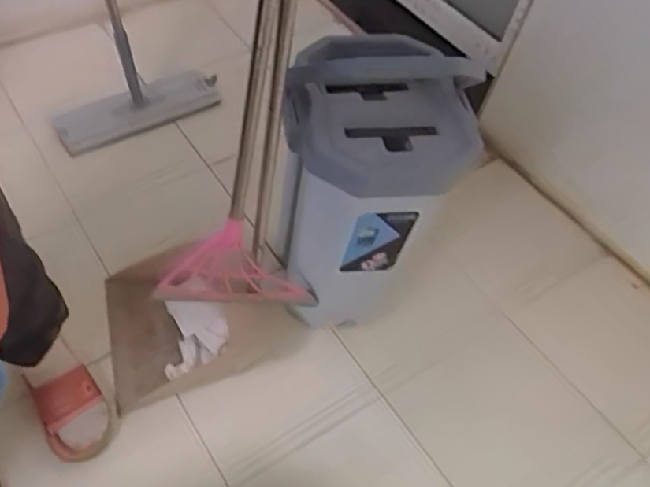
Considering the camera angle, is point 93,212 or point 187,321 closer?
point 187,321

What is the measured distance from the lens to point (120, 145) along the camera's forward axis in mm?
1292

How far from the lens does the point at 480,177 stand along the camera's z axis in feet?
4.448

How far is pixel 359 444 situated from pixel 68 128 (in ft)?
2.895

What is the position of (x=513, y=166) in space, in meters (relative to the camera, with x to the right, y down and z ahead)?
(0.397, -0.167, 1.375)

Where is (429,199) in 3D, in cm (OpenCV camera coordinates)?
(12.4, -5.4, 76.3)

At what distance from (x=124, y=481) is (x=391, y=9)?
1.359 metres

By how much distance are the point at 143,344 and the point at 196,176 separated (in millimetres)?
407

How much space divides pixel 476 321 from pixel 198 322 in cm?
53.1

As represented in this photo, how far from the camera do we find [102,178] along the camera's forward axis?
124.7 centimetres

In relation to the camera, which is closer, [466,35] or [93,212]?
[93,212]

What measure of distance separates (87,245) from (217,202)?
0.270m

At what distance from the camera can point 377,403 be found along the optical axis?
1053mm

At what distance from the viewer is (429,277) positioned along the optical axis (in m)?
1.256

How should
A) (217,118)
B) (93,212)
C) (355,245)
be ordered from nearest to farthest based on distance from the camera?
(355,245) < (93,212) < (217,118)

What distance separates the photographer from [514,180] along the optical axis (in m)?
1.342

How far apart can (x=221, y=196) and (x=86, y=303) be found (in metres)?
0.347

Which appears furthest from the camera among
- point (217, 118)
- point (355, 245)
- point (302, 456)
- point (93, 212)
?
point (217, 118)

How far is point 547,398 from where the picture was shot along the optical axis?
3.762 feet

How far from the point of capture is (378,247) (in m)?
0.894

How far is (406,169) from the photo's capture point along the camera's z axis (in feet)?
2.515

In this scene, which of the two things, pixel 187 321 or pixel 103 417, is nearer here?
pixel 103 417

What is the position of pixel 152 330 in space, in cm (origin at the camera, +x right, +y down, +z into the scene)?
(-29.9, 15.0, 101.6)
